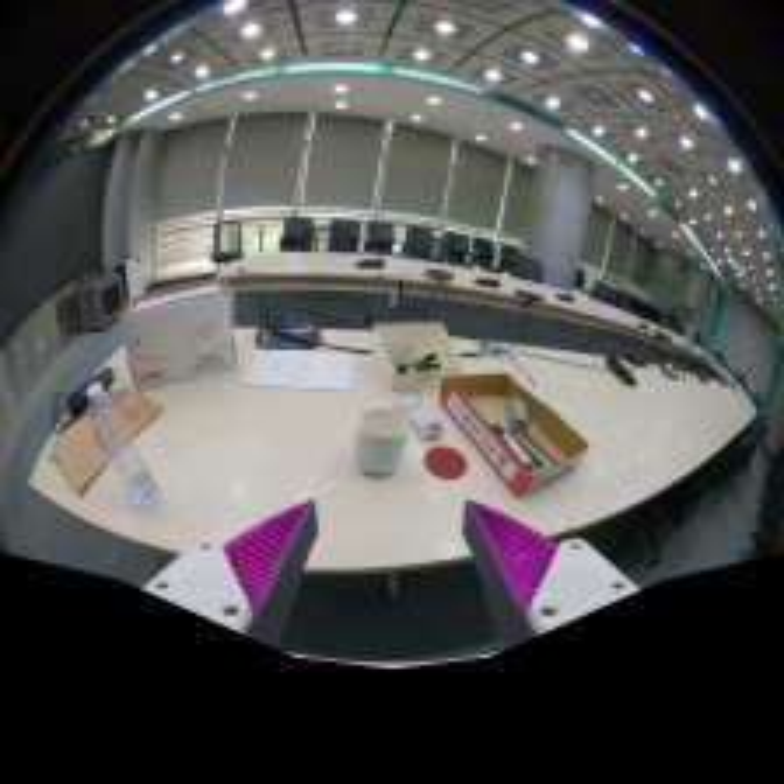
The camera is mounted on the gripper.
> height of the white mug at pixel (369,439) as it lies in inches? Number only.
4.0
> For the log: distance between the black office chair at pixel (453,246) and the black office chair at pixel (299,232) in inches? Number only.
114.4
